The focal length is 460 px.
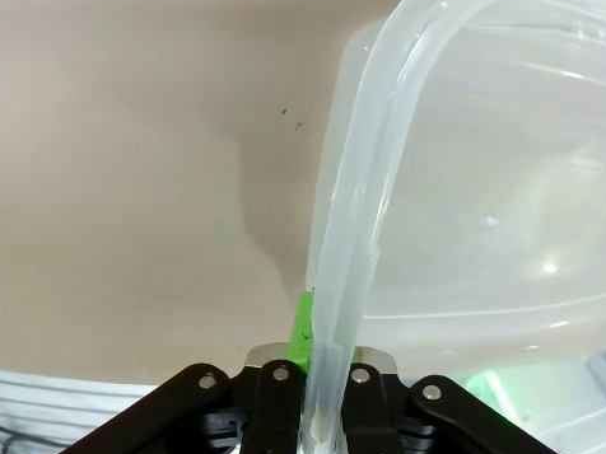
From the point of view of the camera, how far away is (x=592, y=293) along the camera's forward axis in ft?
0.857

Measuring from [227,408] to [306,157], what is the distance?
0.113 meters

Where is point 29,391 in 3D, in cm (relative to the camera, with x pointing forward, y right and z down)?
(40.0, -28.2, 17.3)

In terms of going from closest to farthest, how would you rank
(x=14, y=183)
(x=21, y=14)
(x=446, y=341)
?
1. (x=21, y=14)
2. (x=14, y=183)
3. (x=446, y=341)

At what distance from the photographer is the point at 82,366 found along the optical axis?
0.222 m

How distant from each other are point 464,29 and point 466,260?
0.385ft

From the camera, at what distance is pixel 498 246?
8.95 inches

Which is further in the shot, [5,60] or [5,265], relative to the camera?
[5,265]

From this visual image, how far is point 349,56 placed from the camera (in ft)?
0.556

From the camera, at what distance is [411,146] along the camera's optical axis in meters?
0.192

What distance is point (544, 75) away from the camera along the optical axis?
0.184m

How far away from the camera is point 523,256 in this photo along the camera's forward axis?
0.234m

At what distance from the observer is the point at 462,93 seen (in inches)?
7.19

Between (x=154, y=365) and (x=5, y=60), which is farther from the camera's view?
(x=154, y=365)

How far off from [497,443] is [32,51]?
0.633ft

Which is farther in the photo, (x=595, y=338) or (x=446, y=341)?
(x=595, y=338)

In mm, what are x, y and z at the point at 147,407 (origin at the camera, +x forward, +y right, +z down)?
(95, -35, 41)

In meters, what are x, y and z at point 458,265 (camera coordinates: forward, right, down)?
(0.228, 0.080, 0.020)

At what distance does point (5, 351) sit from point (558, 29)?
0.314 meters

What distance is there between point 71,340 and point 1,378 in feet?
0.911

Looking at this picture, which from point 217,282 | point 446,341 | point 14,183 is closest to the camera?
point 14,183

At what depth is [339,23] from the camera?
16.3 centimetres

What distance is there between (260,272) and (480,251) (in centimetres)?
11.3
